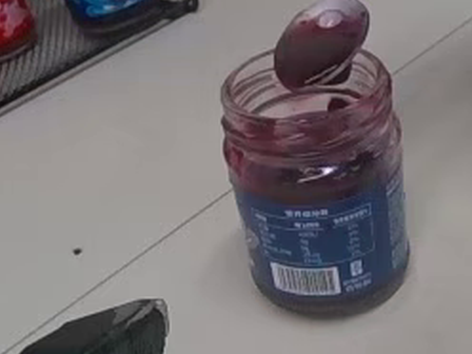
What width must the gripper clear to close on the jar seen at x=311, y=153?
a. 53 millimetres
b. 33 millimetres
a
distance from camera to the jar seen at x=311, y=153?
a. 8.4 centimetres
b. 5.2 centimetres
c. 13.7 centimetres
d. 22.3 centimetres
d
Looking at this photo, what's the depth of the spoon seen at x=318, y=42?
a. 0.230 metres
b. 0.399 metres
a
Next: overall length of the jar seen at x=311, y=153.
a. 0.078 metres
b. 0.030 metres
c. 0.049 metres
a
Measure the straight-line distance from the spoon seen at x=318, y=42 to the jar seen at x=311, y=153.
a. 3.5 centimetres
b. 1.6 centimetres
a
